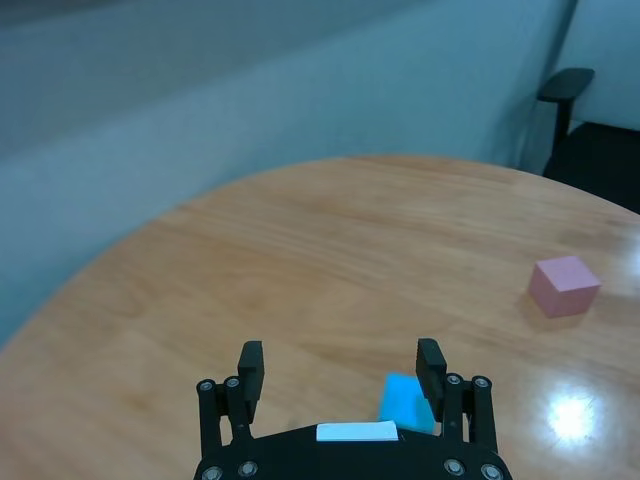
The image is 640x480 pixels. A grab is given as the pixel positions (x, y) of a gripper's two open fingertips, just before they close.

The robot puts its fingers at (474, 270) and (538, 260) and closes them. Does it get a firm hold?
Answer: No

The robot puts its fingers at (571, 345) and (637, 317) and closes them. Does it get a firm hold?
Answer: No

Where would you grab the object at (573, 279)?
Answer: [[521, 267], [588, 330]]

